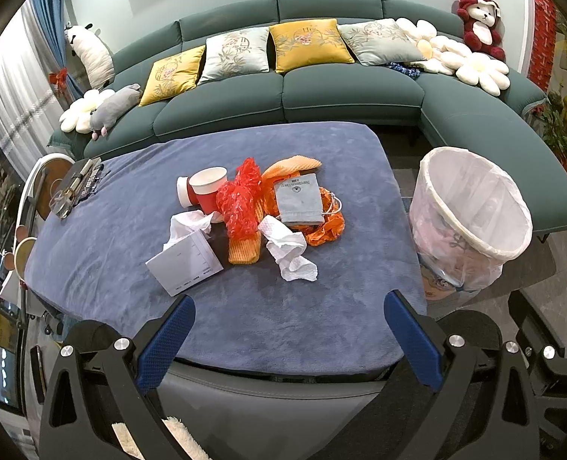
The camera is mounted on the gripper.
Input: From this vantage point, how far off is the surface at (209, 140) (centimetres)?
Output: 62.4
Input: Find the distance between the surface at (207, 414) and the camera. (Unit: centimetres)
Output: 22.9
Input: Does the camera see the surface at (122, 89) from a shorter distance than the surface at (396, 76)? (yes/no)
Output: no
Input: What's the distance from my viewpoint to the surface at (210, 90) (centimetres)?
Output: 102.5
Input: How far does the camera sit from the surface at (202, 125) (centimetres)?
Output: 100.9
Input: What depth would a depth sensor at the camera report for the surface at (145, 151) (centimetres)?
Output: 65.6
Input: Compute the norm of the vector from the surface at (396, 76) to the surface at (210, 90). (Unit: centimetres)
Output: 96.9
